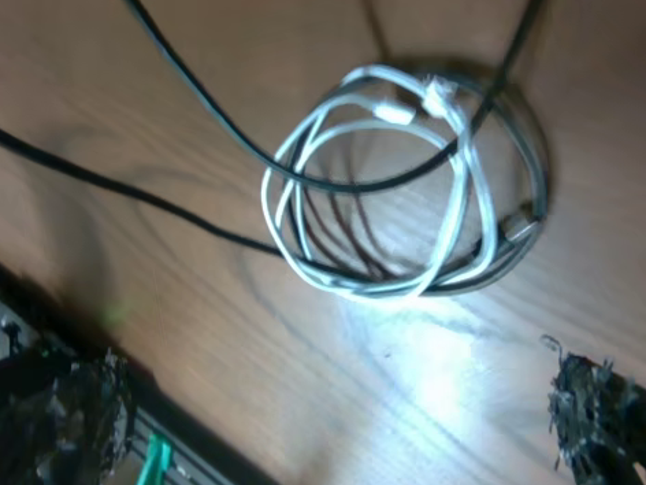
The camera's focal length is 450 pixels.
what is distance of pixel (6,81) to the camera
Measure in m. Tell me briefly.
The distance from the camera to pixel (6,81) is 0.395 metres.
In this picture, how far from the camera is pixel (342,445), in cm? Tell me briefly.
Relative to the camera, pixel (342,445) sits at a depth of 31.0 centimetres.
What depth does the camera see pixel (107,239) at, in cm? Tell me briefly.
The camera sees pixel (107,239) at a depth of 38.0 centimetres.
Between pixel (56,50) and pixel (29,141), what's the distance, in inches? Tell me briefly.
The estimated distance from pixel (29,141) to pixel (56,50) is 3.7 inches.
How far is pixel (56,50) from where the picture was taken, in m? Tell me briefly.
Looking through the camera, pixel (56,50) is about 0.352 metres away.
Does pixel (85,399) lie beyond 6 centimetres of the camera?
yes
